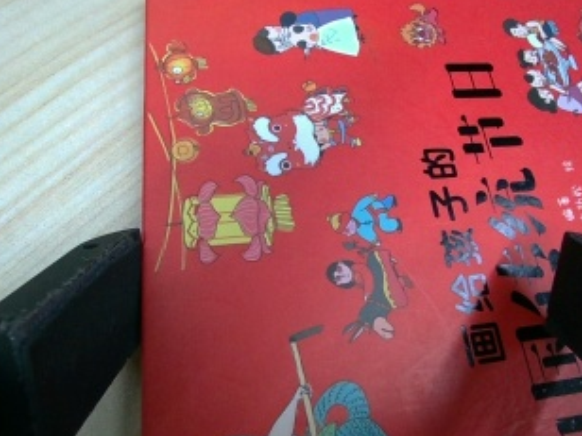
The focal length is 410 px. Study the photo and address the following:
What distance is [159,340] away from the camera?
8.1 centimetres

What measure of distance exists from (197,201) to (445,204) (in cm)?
5.8

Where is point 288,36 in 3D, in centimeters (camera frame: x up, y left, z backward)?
(4.9, 0.1, -11.0)

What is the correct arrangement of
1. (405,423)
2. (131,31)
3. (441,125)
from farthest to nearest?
(131,31) → (441,125) → (405,423)

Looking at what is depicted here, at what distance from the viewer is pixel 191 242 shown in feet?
0.290

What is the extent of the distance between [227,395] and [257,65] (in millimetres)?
78

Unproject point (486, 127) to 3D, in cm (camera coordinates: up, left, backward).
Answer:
(2.4, -5.2, -10.6)

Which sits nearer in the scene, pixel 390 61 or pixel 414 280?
pixel 414 280

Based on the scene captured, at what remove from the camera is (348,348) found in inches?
3.31

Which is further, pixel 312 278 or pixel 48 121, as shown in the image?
pixel 48 121

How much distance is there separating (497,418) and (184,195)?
3.21 inches

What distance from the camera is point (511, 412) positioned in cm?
8.3

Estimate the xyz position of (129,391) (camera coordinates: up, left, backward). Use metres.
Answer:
(-0.034, 0.032, -0.082)

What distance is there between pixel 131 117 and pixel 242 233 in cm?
5.2

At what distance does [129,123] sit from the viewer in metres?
0.114

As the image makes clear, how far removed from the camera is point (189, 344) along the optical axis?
3.21 inches

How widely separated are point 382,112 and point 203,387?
76mm

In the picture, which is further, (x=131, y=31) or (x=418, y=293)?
(x=131, y=31)

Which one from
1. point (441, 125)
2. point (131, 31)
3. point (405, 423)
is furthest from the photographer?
point (131, 31)

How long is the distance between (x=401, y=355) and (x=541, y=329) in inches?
1.33

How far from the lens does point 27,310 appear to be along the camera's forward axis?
0.183ft

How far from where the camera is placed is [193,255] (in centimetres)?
8.7

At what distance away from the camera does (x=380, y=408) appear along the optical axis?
8.1cm
